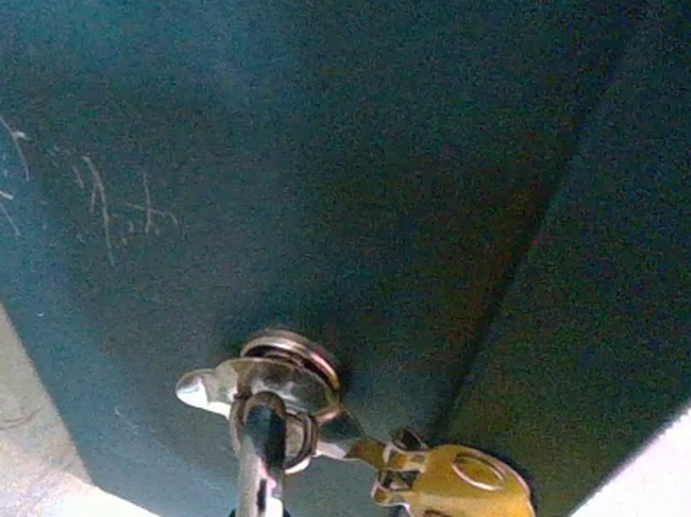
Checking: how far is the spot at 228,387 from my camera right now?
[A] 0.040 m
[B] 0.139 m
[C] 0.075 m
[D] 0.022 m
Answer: [C] 0.075 m
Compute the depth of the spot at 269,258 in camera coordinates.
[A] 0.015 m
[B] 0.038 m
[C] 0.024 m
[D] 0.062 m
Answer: [D] 0.062 m
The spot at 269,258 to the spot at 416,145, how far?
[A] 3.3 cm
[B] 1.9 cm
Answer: [B] 1.9 cm
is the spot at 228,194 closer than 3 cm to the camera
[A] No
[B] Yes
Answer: [A] No
